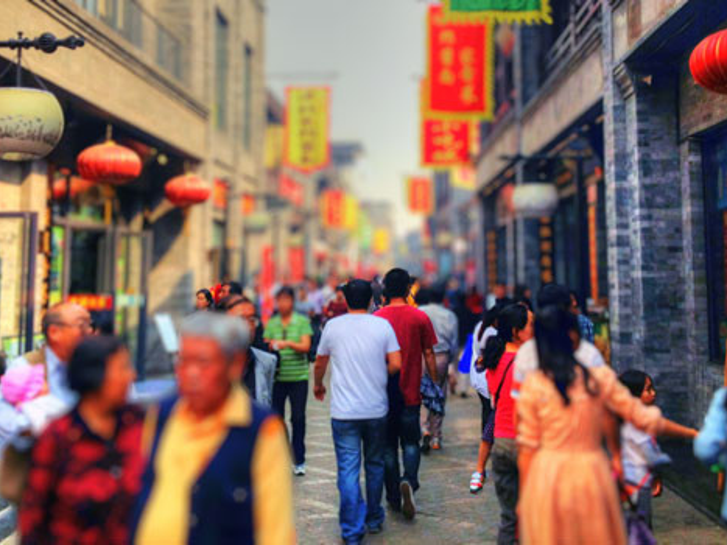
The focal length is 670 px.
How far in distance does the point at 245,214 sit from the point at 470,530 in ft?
50.4

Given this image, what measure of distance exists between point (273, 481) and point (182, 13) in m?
14.0

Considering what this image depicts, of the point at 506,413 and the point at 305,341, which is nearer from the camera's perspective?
the point at 506,413

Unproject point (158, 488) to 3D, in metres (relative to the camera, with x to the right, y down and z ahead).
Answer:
(-0.73, 0.76, 2.35)

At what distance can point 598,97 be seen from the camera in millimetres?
9395

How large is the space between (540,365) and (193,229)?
1269 centimetres

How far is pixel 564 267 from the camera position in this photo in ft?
47.2

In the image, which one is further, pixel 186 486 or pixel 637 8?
pixel 637 8

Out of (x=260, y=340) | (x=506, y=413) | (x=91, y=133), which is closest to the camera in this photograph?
(x=506, y=413)

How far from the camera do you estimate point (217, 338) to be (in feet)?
7.86

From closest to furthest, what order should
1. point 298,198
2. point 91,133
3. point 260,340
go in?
1. point 260,340
2. point 91,133
3. point 298,198

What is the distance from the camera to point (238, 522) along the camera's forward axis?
7.60 ft

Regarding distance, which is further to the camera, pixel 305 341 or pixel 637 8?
pixel 637 8

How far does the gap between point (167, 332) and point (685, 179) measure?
957cm

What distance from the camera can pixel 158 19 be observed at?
42.9ft

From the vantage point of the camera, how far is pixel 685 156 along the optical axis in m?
7.98

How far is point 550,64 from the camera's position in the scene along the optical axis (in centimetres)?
1290

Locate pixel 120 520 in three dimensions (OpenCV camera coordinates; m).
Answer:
(-0.91, 0.93, 2.51)

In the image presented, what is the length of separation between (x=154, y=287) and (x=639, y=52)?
10803mm

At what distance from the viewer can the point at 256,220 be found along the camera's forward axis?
19.2m

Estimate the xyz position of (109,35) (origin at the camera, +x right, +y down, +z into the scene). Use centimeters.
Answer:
(-390, -365, 1023)

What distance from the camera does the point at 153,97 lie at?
39.5 ft

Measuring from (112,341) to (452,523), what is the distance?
3.61m
